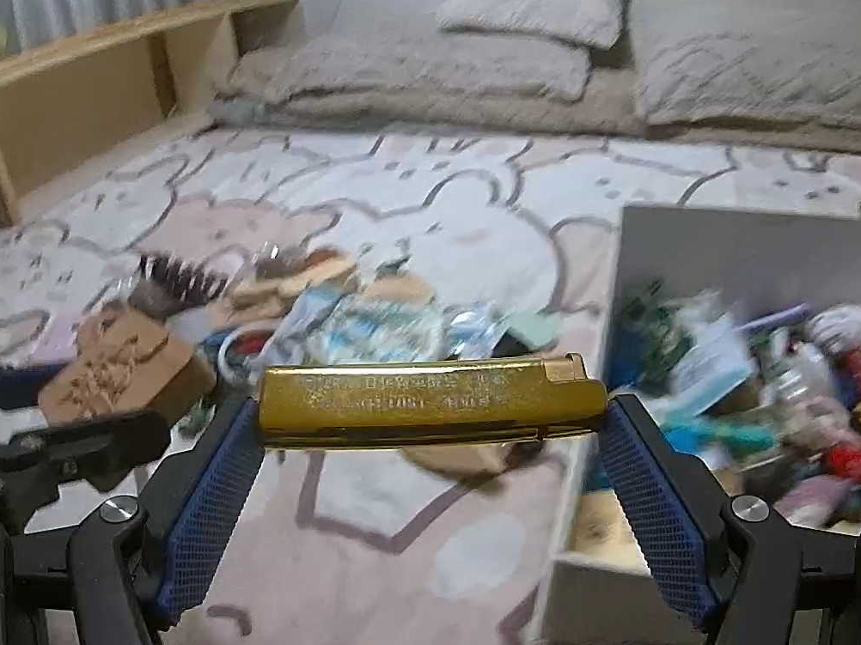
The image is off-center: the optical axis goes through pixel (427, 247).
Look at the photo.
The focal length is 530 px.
**Question:** Where would the gold lighter be in the camera's coordinate system (x right, y down, z forward)? Give x, y, z in centimeters.
**Answer:** [1.6, 3.0, 11.5]

